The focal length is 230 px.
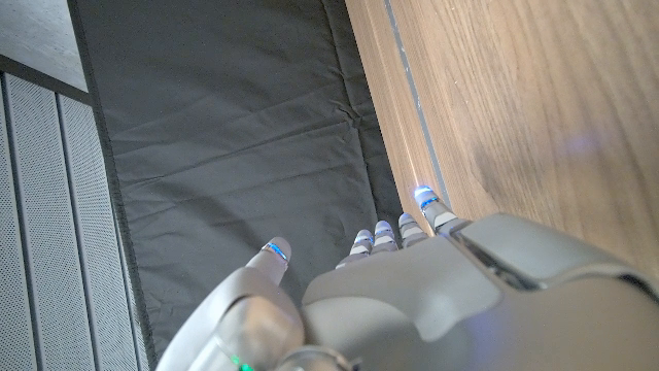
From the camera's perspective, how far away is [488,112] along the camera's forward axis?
175mm

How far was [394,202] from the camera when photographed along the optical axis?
0.614 metres

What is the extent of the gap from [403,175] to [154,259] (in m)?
0.754

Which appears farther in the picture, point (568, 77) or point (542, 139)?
point (542, 139)

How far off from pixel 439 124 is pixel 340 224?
414mm

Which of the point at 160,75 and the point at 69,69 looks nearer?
the point at 160,75

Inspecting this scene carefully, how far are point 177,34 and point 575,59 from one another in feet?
2.959

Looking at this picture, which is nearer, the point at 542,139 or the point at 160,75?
the point at 542,139

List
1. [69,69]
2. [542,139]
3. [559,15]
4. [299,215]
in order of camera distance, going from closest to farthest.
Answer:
1. [559,15]
2. [542,139]
3. [299,215]
4. [69,69]

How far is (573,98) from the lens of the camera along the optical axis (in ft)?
0.369

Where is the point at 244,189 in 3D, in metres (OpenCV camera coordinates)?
(-0.251, -0.021, 0.667)

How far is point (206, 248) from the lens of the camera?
0.679 m

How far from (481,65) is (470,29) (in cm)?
2.7

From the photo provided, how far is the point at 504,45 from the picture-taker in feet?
0.476

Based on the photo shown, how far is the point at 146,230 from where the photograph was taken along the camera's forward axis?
0.701 meters

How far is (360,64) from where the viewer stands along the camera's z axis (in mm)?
625

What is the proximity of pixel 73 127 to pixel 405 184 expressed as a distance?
5.954ft

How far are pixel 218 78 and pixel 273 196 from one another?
35.8 centimetres

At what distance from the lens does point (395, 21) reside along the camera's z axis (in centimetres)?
30.6

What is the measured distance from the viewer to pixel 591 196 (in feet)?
0.379

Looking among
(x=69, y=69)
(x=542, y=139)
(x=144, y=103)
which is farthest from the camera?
(x=69, y=69)

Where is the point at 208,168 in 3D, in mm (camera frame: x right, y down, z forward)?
(-363, -78, 678)

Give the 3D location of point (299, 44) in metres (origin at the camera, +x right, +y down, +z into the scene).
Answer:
(-0.089, -0.394, 0.644)
